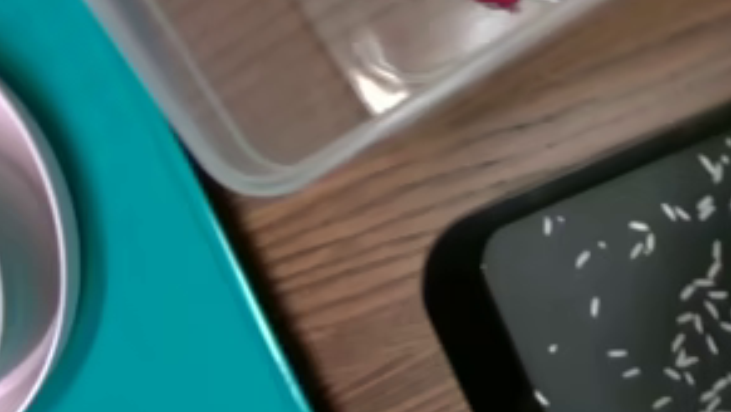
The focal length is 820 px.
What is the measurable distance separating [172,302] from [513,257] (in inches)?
5.49

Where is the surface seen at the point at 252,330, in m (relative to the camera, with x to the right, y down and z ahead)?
(-0.042, 0.049, 0.327)

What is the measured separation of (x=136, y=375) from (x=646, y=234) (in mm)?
212

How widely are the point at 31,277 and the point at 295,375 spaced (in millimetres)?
101

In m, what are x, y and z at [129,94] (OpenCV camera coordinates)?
(-0.088, -0.042, 0.334)

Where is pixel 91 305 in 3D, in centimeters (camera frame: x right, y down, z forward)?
(-10.8, 4.1, 35.1)

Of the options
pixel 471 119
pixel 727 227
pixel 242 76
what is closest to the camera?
pixel 727 227

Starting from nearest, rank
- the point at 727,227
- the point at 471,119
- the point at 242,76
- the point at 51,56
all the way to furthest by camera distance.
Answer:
the point at 727,227
the point at 471,119
the point at 242,76
the point at 51,56

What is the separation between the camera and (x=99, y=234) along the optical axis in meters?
0.346

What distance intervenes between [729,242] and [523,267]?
0.071 meters

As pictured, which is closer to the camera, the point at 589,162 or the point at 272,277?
the point at 589,162

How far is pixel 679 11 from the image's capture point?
0.854 ft

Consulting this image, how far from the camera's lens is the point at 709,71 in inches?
10.18

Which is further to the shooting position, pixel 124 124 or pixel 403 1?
pixel 124 124

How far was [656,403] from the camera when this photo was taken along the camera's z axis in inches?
10.71

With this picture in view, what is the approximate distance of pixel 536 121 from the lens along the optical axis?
28.2 cm

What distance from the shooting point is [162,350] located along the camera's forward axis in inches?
13.46

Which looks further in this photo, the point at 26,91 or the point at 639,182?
the point at 26,91

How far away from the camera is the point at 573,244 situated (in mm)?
277

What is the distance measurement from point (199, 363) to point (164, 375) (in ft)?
0.056

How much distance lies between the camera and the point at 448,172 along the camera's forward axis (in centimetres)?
29.5

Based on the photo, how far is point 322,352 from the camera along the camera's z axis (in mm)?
320

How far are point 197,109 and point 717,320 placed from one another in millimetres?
178
